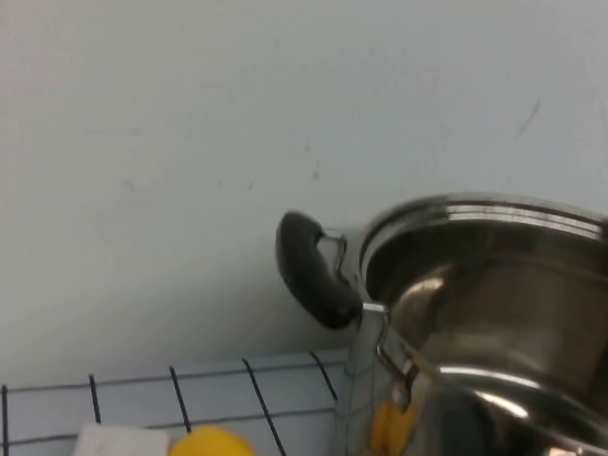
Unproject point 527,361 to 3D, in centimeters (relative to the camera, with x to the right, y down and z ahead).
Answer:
(14.8, 8.8, 51.6)

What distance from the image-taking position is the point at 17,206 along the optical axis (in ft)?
1.351

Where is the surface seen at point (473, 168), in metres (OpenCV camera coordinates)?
(0.109, -0.039, 0.506)

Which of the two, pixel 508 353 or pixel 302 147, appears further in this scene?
pixel 508 353

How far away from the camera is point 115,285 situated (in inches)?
17.84

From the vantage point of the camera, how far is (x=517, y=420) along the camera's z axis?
29.7cm

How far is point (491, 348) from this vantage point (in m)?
0.516

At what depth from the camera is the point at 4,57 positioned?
37.9 centimetres

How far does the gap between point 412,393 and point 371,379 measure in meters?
0.034

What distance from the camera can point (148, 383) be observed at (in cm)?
46.4

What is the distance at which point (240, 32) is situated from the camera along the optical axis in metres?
0.415

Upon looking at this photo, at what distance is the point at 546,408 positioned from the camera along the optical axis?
1.655 feet

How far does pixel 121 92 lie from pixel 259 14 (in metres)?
0.083

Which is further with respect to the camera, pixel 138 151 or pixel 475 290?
pixel 475 290

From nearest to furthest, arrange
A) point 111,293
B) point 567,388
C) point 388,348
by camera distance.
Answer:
point 388,348 → point 111,293 → point 567,388

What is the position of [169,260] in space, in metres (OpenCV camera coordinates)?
(-0.080, 0.020, 0.460)

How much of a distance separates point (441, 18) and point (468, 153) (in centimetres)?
9.0

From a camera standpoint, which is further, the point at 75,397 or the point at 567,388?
the point at 567,388

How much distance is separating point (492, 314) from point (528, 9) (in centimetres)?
18.9

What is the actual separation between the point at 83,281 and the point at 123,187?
0.062 m

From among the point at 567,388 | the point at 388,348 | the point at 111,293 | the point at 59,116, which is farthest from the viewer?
the point at 567,388

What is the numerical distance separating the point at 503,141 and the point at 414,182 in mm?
64

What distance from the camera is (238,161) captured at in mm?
448
